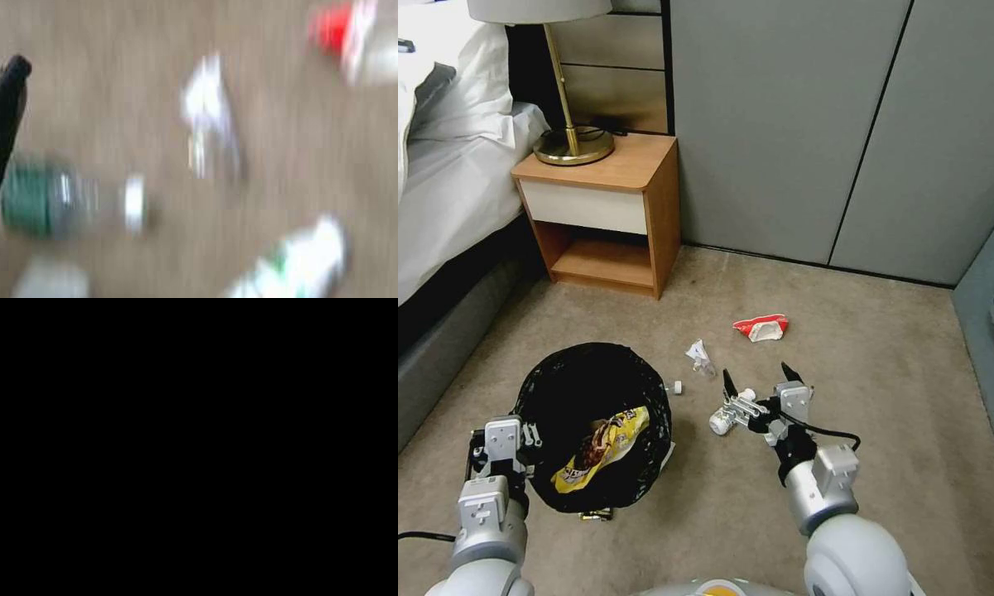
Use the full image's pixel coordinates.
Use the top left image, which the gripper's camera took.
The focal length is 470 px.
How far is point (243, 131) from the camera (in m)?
0.536
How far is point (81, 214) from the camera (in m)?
0.482
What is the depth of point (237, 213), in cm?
48.0
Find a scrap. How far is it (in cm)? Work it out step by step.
Position in the image: (210, 117)
Opposite edges: (200, 59), (219, 179)
Apparent span = √((219 − 200)² + (179 − 59)²) = 121 px
Actual span ≈ 14.6 cm
Distance from the camera = focal length × actual span / apparent span = 470 × 14.6 / 121 = 56.7 cm
